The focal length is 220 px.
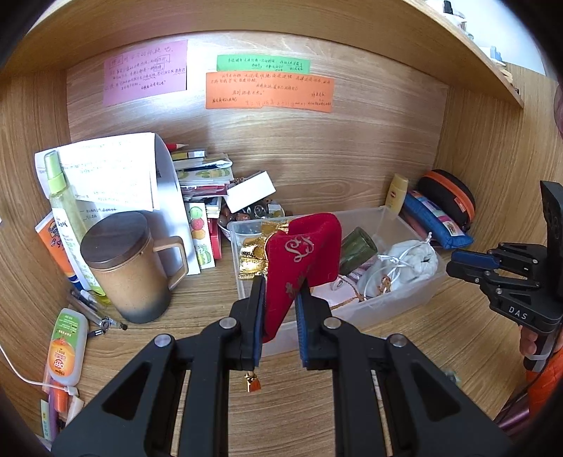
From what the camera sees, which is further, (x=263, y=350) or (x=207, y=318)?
(x=207, y=318)

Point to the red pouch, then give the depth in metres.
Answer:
(303, 260), 0.104 metres

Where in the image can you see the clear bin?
(405, 302)

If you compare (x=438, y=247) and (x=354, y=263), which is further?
(x=438, y=247)

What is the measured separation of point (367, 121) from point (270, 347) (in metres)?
0.399

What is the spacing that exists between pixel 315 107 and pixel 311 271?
30.2cm

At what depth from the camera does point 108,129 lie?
23.9 cm

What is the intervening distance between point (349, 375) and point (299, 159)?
1.173ft

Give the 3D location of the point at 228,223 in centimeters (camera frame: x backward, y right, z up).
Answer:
(-29.8, -7.4, 0.5)

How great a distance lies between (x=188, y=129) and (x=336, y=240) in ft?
0.947

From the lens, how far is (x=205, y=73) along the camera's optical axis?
0.246m

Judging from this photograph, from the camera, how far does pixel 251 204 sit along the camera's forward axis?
0.325m

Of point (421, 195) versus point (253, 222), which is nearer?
point (253, 222)

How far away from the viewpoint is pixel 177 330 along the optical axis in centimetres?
21.6

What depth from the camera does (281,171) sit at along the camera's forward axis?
37.2cm

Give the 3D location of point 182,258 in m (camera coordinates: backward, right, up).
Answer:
(-0.229, -0.115, -0.037)

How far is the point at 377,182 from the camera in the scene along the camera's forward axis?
0.437 m

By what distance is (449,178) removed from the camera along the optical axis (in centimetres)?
35.2

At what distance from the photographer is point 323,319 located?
0.263 feet
